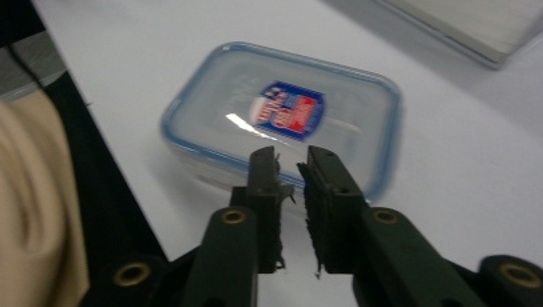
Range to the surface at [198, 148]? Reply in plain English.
Depth: 0.154m.
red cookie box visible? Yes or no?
No.
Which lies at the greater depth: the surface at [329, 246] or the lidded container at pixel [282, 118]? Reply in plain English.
The lidded container at pixel [282, 118].
